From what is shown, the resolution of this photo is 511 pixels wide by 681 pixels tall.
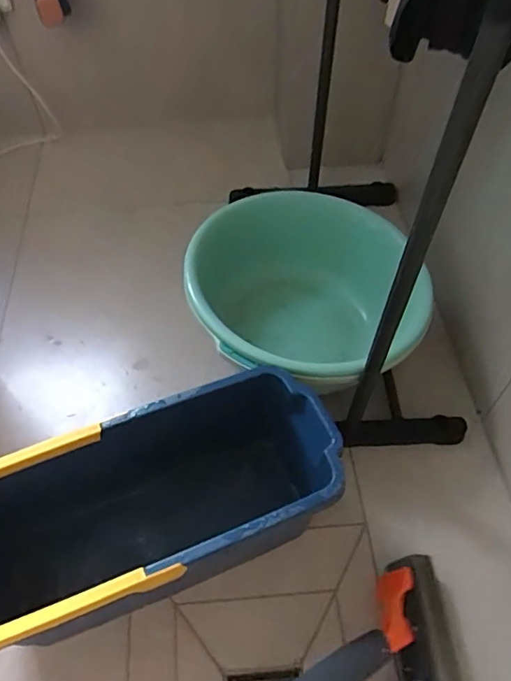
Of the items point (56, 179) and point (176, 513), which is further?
point (56, 179)

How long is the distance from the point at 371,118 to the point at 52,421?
33.39 inches

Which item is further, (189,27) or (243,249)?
(189,27)

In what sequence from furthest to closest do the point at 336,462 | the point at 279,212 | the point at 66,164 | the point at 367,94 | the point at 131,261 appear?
the point at 66,164 → the point at 131,261 → the point at 367,94 → the point at 279,212 → the point at 336,462

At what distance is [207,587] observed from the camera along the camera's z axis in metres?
0.703

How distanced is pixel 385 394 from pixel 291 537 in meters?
0.261

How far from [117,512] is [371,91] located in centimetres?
87.1

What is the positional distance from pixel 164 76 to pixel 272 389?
0.947m

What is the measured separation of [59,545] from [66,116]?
3.679 ft

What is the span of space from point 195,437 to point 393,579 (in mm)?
323

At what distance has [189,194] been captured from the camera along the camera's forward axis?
4.823 feet

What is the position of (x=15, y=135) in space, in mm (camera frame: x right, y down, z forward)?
(-579, -491, 1271)

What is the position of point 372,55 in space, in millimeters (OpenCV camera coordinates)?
(199, -481, 922)

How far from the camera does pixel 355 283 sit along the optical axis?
0.931 m

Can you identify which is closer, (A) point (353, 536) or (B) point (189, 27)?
(A) point (353, 536)

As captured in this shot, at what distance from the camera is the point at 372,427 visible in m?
0.820

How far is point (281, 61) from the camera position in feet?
3.582

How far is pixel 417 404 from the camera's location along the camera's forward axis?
3.037ft

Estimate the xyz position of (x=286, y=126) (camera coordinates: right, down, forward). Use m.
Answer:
(0.069, -0.481, 1.216)

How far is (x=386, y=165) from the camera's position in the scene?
1.166m

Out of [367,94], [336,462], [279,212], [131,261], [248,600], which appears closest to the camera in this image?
[336,462]

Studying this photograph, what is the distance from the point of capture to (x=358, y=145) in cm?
115.8

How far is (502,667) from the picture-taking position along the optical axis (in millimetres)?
676
